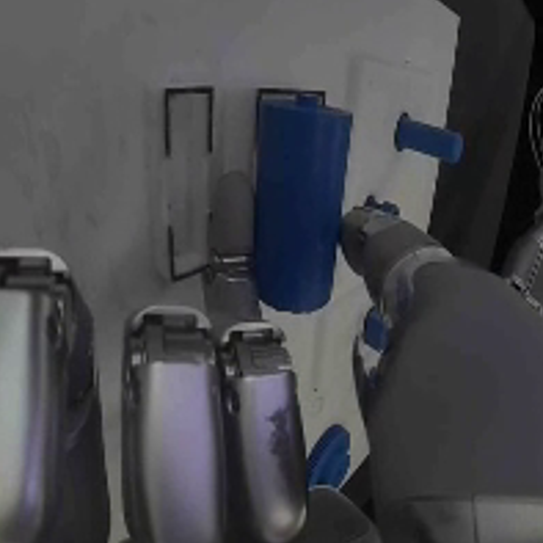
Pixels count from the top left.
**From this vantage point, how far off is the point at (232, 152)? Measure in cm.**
Looks like 13.7 cm.

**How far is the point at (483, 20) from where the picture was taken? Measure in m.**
About 0.318 m from the camera.

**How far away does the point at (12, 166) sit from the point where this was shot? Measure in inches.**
About 3.7 in from the camera.

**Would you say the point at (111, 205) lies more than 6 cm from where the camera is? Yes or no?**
Yes

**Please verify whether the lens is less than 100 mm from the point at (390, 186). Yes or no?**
No

